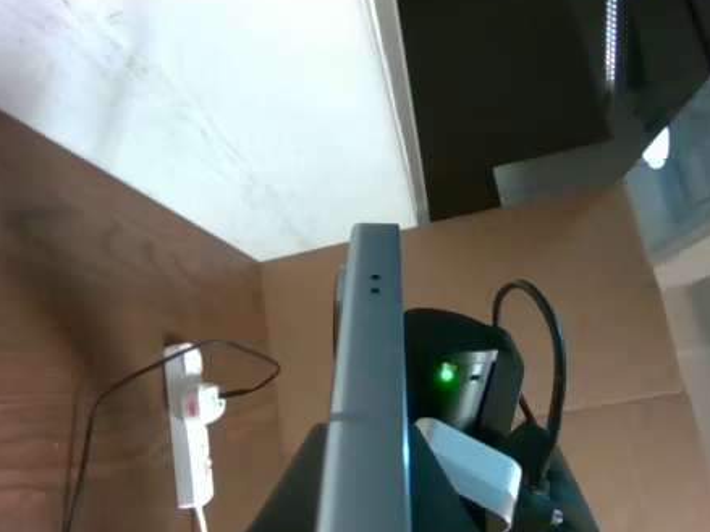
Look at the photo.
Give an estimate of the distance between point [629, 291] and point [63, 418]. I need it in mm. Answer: It's about 913 mm.
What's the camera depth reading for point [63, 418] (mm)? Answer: It's 494 mm away.
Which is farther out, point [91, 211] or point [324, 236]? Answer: Point [324, 236] is the farther one.
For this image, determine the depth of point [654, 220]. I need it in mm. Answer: Roughly 3030 mm from the viewpoint.
